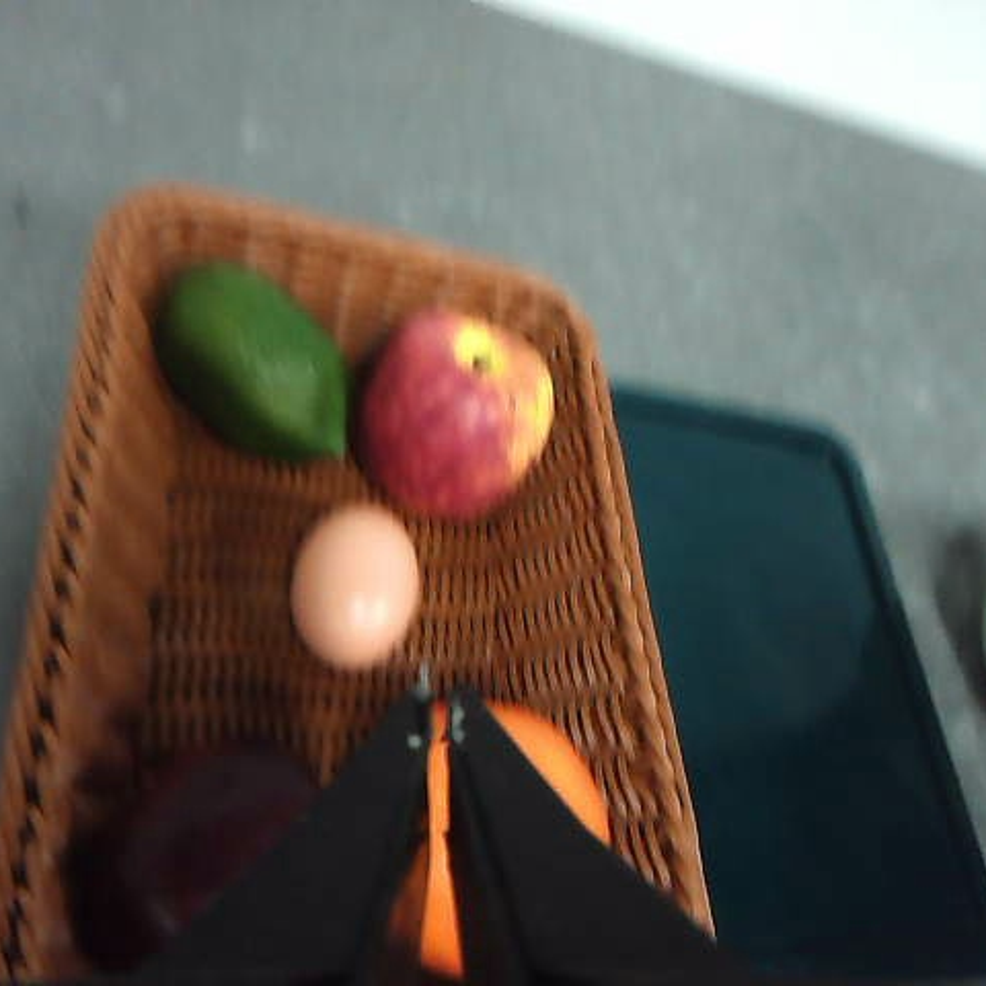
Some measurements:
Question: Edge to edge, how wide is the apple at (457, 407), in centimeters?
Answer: 6.9 cm

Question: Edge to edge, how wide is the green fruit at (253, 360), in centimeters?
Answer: 5.5 cm

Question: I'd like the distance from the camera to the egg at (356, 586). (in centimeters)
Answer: 30.3 cm

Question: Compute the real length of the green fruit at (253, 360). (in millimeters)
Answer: 86 mm

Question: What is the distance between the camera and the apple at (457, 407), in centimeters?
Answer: 32.2 cm

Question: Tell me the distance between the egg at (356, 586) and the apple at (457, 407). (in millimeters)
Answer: 71 mm

